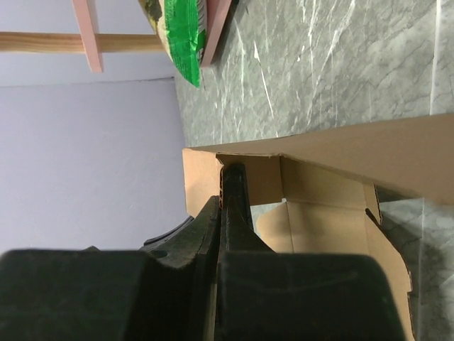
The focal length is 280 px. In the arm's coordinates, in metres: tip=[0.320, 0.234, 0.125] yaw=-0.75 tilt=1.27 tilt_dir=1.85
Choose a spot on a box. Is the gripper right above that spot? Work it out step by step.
Box: at (328, 190)
Spot straight below the gripper: (386, 176)
Error right in the image ~ -0.036 m
Error up in the image ~ -0.023 m
Image right, in the arm's axes = (cos(yaw), sin(yaw)) = (cos(-0.75), sin(-0.75)) = (0.732, -0.682)
Image up, in the arm's axes = (-sin(yaw), cos(yaw)) = (0.682, 0.732)
Move = error right * image right + error up * image up = -0.036 * (0.732, -0.682) + (-0.023) * (0.682, 0.732) = (-0.042, 0.008) m
Goal = tip + move = (0.320, 0.234) + (-0.042, 0.008) = (0.278, 0.242) m
Length of the move = sqrt((-0.042)**2 + 0.008**2) = 0.043 m
Lined up (within 0.02 m)? 0.043 >= 0.02, so no
